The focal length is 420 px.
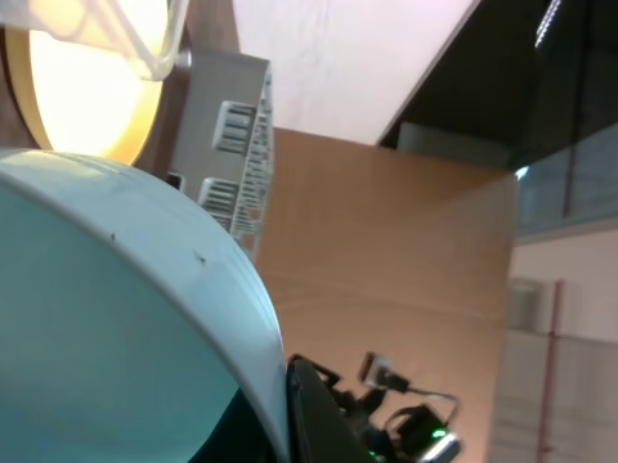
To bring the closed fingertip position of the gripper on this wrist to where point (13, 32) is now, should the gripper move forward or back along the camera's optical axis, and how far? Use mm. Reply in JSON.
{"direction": "forward", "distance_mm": 98}

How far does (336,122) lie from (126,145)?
0.820 metres

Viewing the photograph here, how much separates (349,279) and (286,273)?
16.7 cm

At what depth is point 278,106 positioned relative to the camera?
1035 millimetres

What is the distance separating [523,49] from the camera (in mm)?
1469

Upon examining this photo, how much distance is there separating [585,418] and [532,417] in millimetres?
248

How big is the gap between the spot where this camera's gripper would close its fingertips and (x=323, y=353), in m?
1.033

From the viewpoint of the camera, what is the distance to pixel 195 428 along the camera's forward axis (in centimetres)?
13.2

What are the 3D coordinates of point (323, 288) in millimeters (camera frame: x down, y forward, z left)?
(151, 1111, -36)

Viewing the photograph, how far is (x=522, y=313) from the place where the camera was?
249.2 centimetres

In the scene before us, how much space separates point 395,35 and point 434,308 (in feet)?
2.251

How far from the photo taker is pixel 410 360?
3.589 feet

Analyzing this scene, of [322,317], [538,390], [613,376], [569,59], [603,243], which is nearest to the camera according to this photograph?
[322,317]

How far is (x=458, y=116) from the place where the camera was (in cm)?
144.8

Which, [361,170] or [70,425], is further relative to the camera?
[361,170]

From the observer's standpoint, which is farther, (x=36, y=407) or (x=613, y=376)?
(x=613, y=376)

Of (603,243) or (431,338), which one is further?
(603,243)

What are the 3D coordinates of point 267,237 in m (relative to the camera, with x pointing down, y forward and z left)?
(0.016, 1.123, 0.115)

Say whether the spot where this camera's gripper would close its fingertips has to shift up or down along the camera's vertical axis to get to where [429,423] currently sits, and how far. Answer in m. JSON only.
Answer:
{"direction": "down", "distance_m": 0.215}

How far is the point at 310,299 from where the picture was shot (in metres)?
1.106

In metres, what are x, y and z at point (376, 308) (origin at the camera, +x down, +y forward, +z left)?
(0.200, 1.109, -0.174)

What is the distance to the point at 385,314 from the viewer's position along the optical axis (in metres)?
1.108

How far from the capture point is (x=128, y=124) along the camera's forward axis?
1.100 feet

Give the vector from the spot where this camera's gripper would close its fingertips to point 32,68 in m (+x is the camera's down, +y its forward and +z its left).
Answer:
(-0.121, 0.116, 0.139)

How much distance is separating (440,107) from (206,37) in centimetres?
107.7

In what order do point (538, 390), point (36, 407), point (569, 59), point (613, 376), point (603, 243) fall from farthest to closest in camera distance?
point (538, 390), point (613, 376), point (603, 243), point (569, 59), point (36, 407)
